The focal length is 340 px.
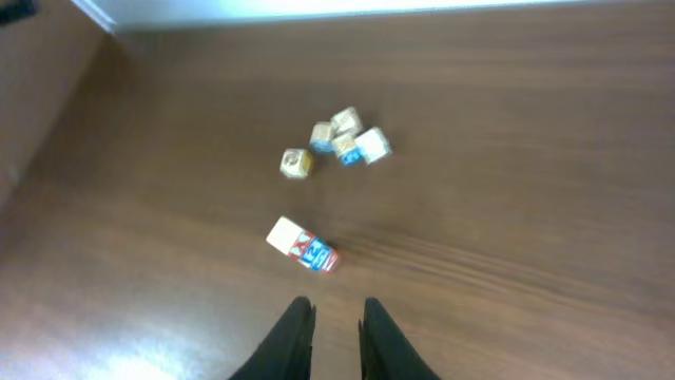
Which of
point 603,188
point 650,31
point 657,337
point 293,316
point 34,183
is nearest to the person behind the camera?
point 293,316

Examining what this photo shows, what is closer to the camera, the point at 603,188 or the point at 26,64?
the point at 603,188

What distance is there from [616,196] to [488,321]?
0.198 meters

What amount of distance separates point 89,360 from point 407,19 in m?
0.745

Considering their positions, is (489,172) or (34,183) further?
(34,183)

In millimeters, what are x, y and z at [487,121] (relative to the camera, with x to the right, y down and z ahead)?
(207, -90, 459)

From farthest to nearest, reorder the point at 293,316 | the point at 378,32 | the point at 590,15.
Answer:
the point at 378,32, the point at 590,15, the point at 293,316

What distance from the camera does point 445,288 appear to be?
39.3 centimetres

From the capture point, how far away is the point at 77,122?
795 millimetres

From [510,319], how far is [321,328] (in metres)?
0.215

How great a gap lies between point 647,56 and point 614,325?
1.097 feet

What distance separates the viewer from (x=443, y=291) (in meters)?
0.392

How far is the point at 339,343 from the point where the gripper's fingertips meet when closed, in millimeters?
347

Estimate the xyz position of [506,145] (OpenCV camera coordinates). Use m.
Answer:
(0.221, -0.056, 0.438)

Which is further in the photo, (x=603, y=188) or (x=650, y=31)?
(x=650, y=31)

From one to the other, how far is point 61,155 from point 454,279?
2.805 feet

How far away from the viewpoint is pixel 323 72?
598 millimetres

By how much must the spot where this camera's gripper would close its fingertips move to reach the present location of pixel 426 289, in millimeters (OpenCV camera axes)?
(108, 83, 305)

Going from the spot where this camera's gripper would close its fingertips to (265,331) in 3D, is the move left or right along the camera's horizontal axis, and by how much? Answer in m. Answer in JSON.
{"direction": "left", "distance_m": 0.090}

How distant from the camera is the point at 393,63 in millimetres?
553

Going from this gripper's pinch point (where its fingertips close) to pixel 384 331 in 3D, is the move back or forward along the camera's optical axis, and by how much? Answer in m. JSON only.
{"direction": "back", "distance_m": 0.023}

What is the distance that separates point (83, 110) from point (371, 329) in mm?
974

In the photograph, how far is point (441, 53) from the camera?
53.0 centimetres

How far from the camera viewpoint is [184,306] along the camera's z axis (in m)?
0.499

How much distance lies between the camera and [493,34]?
0.513 metres

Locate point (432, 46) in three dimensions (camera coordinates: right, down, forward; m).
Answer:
(0.156, -0.225, 0.541)

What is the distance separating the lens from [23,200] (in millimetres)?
739
